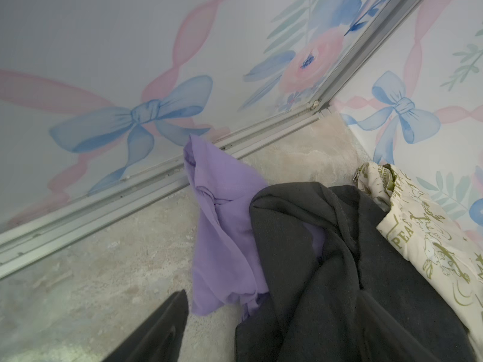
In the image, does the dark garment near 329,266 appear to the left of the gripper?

no

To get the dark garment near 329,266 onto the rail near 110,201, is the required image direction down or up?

up

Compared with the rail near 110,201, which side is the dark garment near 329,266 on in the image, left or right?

right

